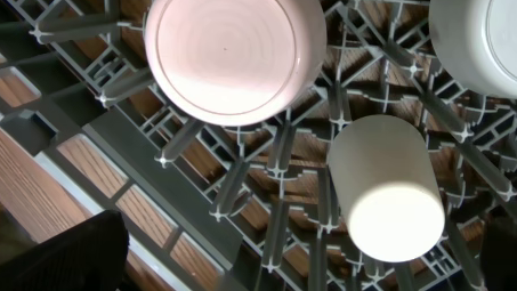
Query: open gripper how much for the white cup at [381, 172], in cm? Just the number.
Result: 6.1
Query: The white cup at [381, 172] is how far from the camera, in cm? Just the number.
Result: 21.6
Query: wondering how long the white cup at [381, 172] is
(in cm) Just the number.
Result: 9.8
